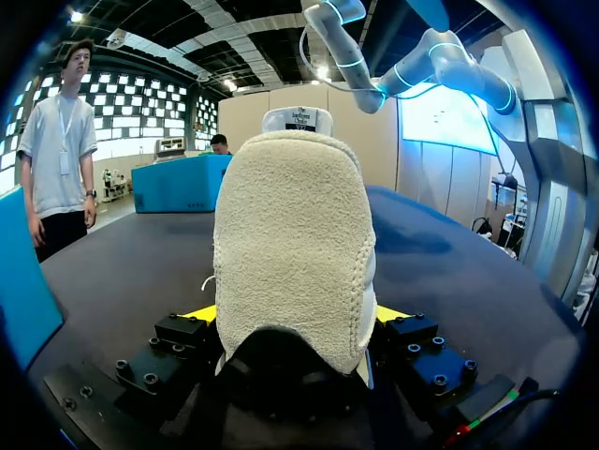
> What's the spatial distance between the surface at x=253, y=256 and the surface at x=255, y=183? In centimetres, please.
~2.7cm
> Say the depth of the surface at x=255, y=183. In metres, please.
~0.070m
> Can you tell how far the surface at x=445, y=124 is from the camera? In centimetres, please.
~129.5cm
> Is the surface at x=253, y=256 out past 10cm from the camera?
Nope
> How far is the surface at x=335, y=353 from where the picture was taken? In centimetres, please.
~6.5cm
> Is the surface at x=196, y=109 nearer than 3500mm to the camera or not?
Nope
